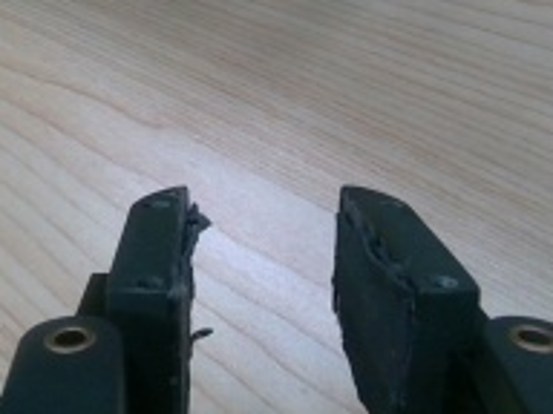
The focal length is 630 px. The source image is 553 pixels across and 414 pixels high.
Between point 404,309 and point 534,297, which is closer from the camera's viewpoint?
point 404,309

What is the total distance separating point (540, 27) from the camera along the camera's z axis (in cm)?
18.4

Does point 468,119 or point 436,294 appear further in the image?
point 468,119

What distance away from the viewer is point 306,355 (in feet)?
0.492

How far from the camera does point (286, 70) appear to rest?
191 millimetres

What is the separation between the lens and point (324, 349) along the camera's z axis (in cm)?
15.0

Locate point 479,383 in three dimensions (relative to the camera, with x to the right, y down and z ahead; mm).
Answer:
(23, 20, 73)

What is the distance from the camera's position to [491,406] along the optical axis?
70 millimetres

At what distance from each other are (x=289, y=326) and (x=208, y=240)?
3.2cm

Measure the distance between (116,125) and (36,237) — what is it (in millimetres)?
43

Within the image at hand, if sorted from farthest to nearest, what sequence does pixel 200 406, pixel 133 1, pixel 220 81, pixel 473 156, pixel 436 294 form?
1. pixel 133 1
2. pixel 220 81
3. pixel 473 156
4. pixel 200 406
5. pixel 436 294

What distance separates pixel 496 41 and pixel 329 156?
0.193ft

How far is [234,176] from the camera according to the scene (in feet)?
0.577

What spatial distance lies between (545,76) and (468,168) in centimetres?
3.6

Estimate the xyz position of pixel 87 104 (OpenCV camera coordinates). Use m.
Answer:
(-0.061, -0.033, 0.197)

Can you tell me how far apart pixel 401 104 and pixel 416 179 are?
0.95 inches

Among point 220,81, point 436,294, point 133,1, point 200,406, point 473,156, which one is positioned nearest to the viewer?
point 436,294

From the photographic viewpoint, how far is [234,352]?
15.3 centimetres

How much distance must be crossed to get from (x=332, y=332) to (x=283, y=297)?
0.58 inches

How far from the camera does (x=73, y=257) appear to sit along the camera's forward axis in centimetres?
17.2

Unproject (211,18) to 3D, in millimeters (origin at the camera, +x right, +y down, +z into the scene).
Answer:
(-22, -62, 206)

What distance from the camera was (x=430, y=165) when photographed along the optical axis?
16.9 centimetres
